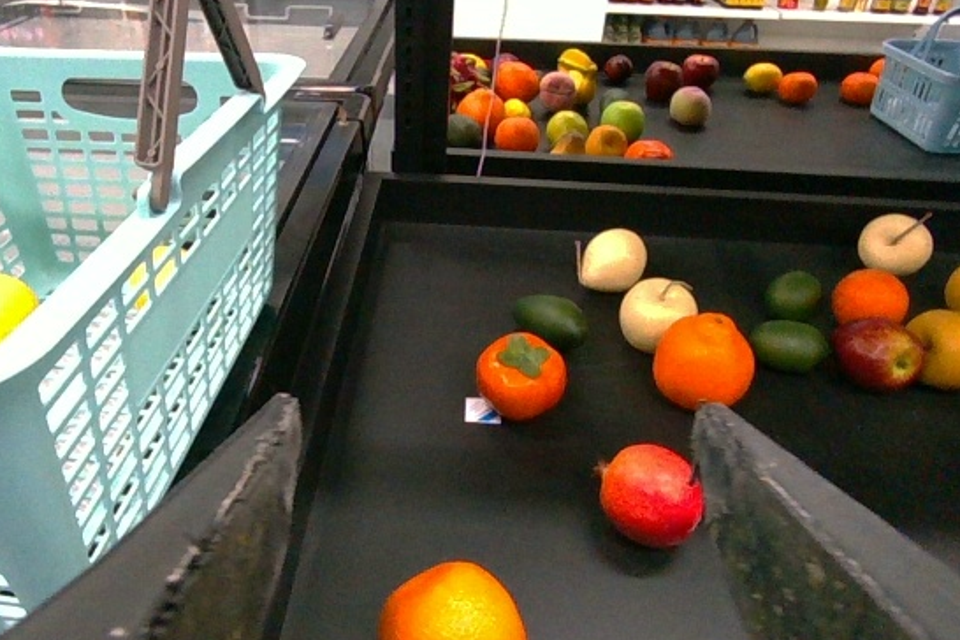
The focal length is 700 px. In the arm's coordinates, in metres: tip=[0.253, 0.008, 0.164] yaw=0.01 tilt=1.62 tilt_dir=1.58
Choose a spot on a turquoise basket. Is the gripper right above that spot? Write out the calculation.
Turquoise basket: at (134, 354)
Going straight down, the gripper lands: below the image
Offset right in the image ~ -0.138 m
Offset up in the image ~ 0.181 m
Image right, in the arm's axes = (cos(yaw), sin(yaw)) = (cos(0.01), sin(0.01)) = (1.000, 0.010)
Image up, in the arm's axes = (-sin(yaw), cos(yaw)) = (-0.010, 1.000)
Move = offset right * image right + offset up * image up = -0.138 * (1.000, 0.010) + 0.181 * (-0.010, 1.000) = (-0.140, 0.180) m
Goal = tip + move = (0.253, 0.008) + (-0.140, 0.180) = (0.113, 0.188) m
Length of the move = sqrt((-0.140)**2 + 0.180**2) = 0.228 m
Lined up (within 0.02 m)? 0.228 >= 0.02, so no
